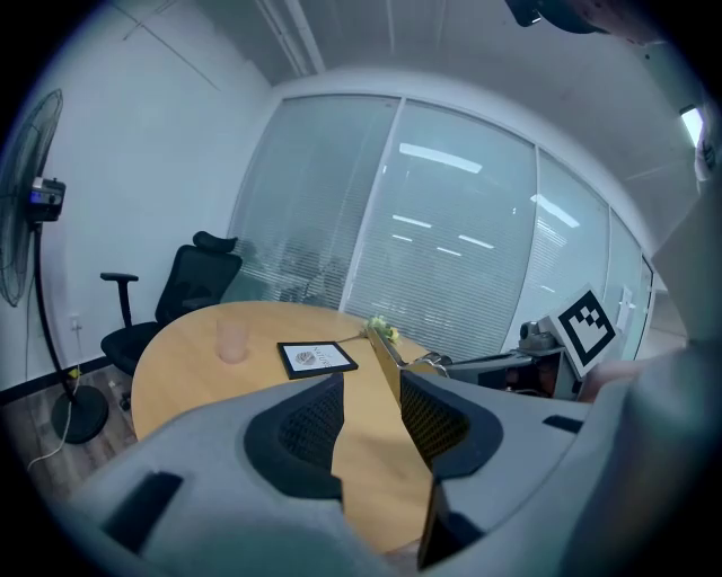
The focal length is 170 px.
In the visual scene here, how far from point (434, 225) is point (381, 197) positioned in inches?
13.75

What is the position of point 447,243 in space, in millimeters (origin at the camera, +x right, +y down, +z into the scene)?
(465, -257, 895)

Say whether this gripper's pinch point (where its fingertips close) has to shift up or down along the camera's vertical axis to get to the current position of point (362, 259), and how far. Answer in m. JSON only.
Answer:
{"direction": "up", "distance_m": 0.224}

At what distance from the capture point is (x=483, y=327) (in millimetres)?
892

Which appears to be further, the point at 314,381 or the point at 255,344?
the point at 255,344

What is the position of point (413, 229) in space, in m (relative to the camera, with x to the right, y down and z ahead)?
(0.273, -0.341, 0.917)

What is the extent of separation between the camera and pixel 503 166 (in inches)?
31.27

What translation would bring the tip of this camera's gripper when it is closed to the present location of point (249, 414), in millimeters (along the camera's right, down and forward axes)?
(-52, -5, -61)

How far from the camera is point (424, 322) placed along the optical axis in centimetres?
94.3

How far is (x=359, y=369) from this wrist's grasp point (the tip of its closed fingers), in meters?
0.418

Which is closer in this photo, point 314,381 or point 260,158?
point 314,381

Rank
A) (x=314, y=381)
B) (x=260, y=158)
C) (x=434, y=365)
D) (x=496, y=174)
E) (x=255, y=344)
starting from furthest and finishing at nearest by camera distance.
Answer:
(x=260, y=158)
(x=496, y=174)
(x=255, y=344)
(x=434, y=365)
(x=314, y=381)

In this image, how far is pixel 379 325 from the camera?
0.736 meters

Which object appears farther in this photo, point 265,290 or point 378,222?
point 265,290

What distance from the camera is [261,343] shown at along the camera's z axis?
0.448m

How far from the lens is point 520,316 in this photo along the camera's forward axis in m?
0.808

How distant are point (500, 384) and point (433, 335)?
0.882m

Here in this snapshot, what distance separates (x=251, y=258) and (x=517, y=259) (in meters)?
1.787

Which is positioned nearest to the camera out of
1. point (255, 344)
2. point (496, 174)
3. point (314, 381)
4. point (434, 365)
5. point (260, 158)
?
point (314, 381)

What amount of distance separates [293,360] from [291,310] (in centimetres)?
42.8

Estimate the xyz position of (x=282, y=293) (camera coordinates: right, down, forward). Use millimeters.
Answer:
(-559, 30, 1087)

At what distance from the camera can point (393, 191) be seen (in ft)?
3.009

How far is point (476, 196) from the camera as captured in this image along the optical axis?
84.6cm

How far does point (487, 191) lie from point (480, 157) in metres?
0.254

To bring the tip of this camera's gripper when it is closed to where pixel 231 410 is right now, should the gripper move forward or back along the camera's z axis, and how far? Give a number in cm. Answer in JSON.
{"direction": "back", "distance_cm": 6.1}

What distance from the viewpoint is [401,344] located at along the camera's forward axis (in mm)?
753

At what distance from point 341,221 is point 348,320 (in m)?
0.594
